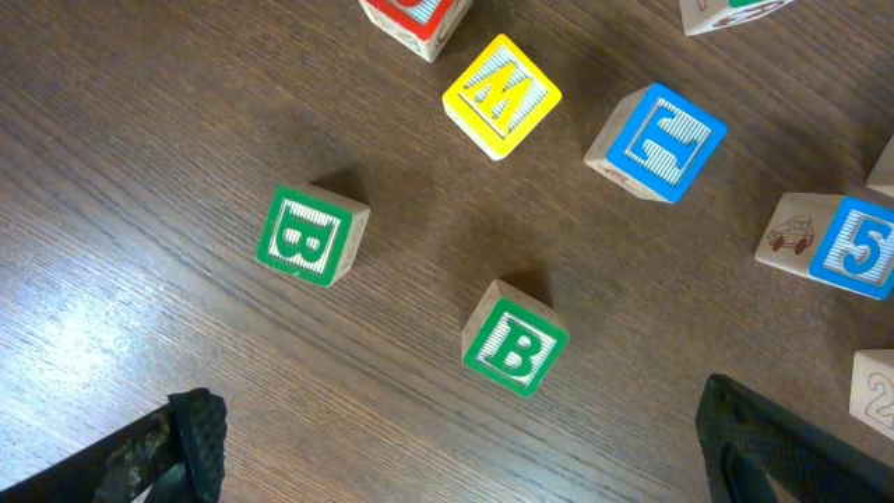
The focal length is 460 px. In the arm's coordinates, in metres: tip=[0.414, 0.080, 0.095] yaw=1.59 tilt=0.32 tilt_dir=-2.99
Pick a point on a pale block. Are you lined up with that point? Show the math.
Pale block: at (873, 362)
Where the gripper would land: (455, 298)
Gap right in the picture: about 0.172 m
Gap up in the picture: about -0.022 m
Picture right, in the arm's axes = (cos(yaw), sin(yaw)) = (cos(1.59), sin(1.59)) = (-0.019, 1.000)
Picture up, in the arm's axes = (-sin(yaw), cos(yaw)) = (-1.000, -0.019)
Move = gap right * picture right + gap up * picture up = 0.172 * (-0.019, 1.000) + (-0.022) * (-1.000, -0.019) = (0.019, 0.172) m
Target = tip + move = (0.414, 0.080) + (0.019, 0.172) = (0.433, 0.252) m
Length of the move = sqrt(0.019^2 + 0.172^2) = 0.173 m
Lined up (within 0.02 m)? 0.173 >= 0.02, so no
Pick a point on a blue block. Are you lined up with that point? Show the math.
Blue block: at (852, 264)
Where the gripper would land: (455, 298)
Gap right in the picture: about 0.138 m
Gap up in the picture: about 0.022 m
Picture right, in the arm's axes = (cos(yaw), sin(yaw)) = (cos(1.59), sin(1.59)) = (-0.019, 1.000)
Picture up, in the arm's axes = (-sin(yaw), cos(yaw)) = (-1.000, -0.019)
Move = gap right * picture right + gap up * picture up = 0.138 * (-0.019, 1.000) + 0.022 * (-1.000, -0.019) = (-0.025, 0.138) m
Target = tip + move = (0.414, 0.080) + (-0.025, 0.138) = (0.389, 0.218) m
Length of the move = sqrt((-0.025)^2 + 0.138^2) = 0.140 m
Lined up (within 0.02 m)? 0.140 >= 0.02, so no
